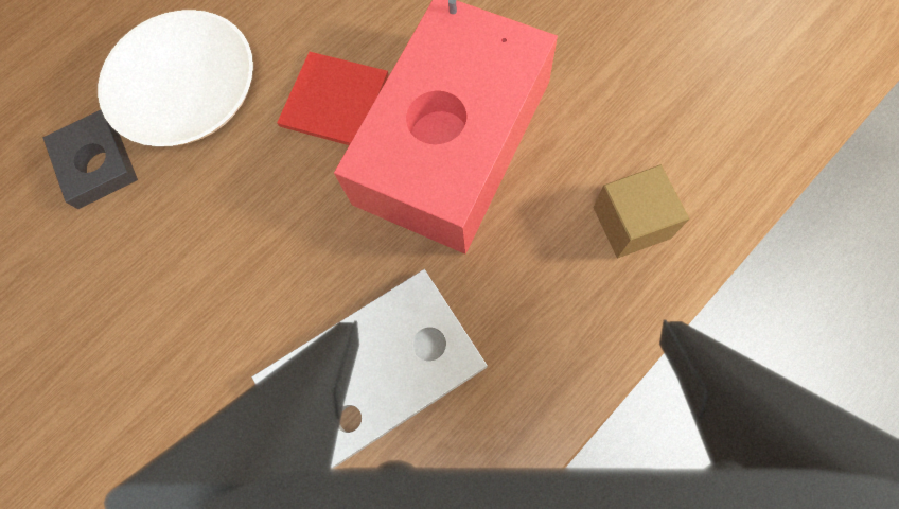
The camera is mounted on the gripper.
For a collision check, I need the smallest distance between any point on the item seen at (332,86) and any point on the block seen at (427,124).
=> 1.9 centimeters
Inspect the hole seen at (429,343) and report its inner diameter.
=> 2.5 centimeters
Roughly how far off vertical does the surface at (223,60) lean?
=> 60 deg
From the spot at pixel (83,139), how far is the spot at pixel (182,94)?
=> 8.8 centimeters
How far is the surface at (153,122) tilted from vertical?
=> 60 deg
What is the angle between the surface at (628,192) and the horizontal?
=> 0 deg
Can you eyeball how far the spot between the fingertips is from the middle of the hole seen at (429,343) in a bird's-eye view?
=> 6.3 centimeters
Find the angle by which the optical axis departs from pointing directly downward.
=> 18 deg
